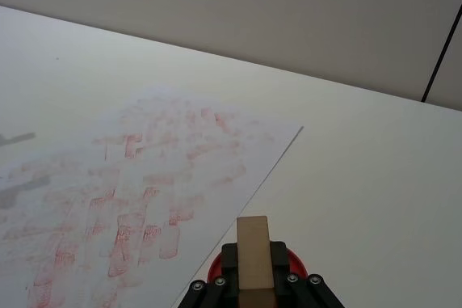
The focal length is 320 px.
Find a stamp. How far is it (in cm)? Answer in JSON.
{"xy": [254, 259], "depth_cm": 15.6}
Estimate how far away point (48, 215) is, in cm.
24.1
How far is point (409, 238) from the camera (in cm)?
24.1
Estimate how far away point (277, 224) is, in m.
0.247
